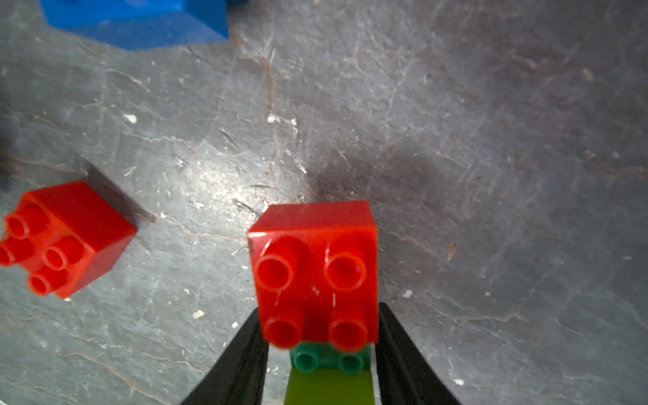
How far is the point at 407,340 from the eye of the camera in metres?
0.076

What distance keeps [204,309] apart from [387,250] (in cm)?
9.3

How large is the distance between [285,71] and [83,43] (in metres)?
0.077

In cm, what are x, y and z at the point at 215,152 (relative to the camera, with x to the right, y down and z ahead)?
(-4.1, -1.6, 9.0)

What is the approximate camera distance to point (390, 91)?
0.078m

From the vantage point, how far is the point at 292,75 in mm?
80

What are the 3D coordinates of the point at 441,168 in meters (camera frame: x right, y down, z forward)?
(0.045, -0.010, 0.083)

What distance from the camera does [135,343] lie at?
4.86 inches

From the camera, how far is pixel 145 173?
9.6 cm

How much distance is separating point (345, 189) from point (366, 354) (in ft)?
0.186

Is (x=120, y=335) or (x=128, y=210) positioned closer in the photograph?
(x=128, y=210)

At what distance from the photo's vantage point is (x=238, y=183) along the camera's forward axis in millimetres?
93

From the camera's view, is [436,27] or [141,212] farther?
[141,212]

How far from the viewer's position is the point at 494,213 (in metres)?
0.085

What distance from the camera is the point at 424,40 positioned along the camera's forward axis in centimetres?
7.3

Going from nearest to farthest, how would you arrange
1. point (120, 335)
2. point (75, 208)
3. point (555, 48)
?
1. point (555, 48)
2. point (75, 208)
3. point (120, 335)
